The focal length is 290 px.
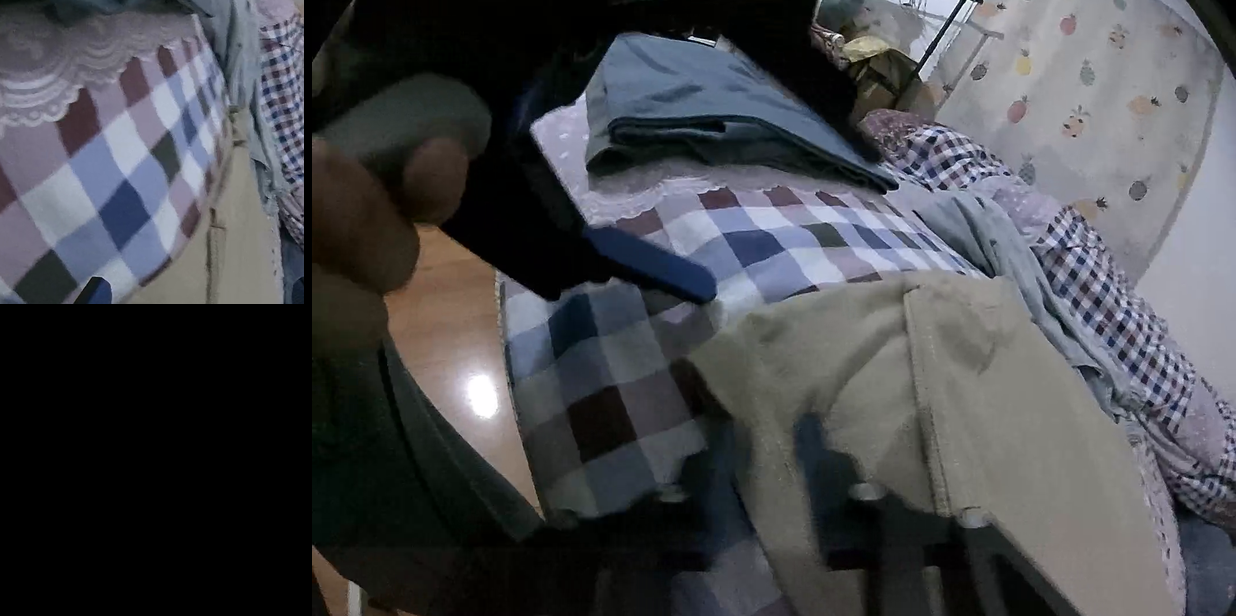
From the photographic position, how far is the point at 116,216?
125 millimetres

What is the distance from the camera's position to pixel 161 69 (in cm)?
17.7

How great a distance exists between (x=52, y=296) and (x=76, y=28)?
111 millimetres

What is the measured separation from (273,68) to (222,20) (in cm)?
49.8

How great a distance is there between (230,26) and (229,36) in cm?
1.9

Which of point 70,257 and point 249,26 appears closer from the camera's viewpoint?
point 70,257

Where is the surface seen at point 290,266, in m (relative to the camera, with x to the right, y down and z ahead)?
(0.634, 0.516, 1.118)

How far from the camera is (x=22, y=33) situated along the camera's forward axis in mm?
92

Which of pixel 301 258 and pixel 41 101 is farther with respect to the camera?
pixel 301 258

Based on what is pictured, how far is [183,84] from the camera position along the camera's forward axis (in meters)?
0.204

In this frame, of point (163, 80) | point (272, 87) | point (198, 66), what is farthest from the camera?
point (272, 87)

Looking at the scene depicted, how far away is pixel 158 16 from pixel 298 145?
937 millimetres

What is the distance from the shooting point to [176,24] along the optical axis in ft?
0.685

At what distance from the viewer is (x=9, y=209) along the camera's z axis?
3.56 inches

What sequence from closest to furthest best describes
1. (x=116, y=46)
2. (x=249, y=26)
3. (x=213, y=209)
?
1. (x=116, y=46)
2. (x=213, y=209)
3. (x=249, y=26)

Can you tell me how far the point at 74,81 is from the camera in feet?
0.373

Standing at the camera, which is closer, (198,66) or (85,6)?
(85,6)

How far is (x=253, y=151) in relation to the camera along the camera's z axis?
1.682 ft

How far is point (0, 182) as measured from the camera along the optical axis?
88 mm

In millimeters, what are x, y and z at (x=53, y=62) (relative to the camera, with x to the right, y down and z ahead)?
(-40, -36, 105)

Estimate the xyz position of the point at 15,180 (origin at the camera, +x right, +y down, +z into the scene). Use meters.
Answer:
(-0.049, 0.008, 0.092)

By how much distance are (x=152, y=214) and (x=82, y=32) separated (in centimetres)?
9.5

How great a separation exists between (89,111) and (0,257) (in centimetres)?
6.8
